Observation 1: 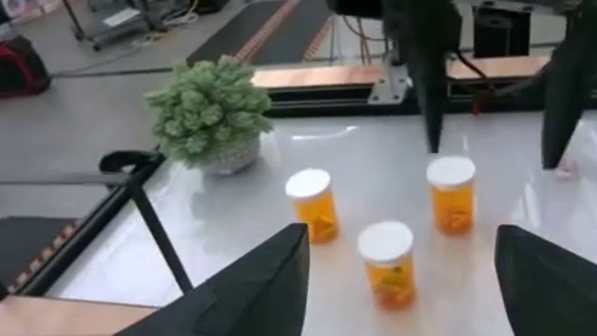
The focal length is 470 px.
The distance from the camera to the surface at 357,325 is 41.2 centimeters.
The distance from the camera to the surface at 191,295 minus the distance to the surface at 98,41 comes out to -418.0 centimeters.
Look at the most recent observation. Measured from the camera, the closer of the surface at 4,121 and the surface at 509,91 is the surface at 509,91.
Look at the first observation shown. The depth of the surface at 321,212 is 47.1 centimeters.
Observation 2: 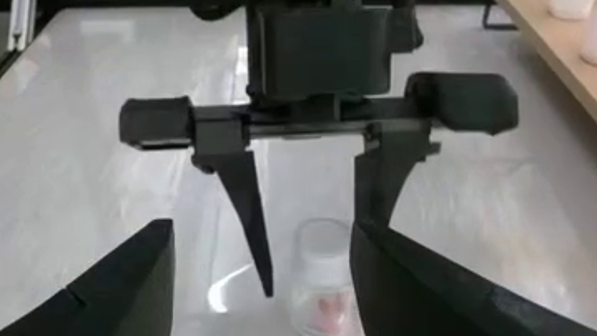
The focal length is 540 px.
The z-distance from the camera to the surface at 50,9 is 63.0 centimeters.
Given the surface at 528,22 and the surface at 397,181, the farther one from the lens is the surface at 528,22.
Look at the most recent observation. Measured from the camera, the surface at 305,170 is 40.4 centimeters away.
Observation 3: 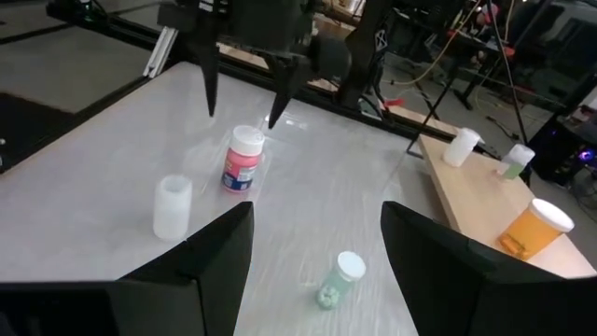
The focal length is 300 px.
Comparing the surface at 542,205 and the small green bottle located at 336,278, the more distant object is the surface at 542,205.
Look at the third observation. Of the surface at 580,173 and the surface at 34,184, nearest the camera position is the surface at 34,184.
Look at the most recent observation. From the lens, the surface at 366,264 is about 34.9 centimeters away.
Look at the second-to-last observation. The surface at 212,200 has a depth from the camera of 37.5 centimeters.
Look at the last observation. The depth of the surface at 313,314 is 28.1 centimeters.
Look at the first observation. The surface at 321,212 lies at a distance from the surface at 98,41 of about 431.4 centimeters.
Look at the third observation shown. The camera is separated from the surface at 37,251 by 25.3 centimeters.
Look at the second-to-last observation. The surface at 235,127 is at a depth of 23.7 centimeters.
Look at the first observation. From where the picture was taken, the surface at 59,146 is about 291.9 centimeters away.
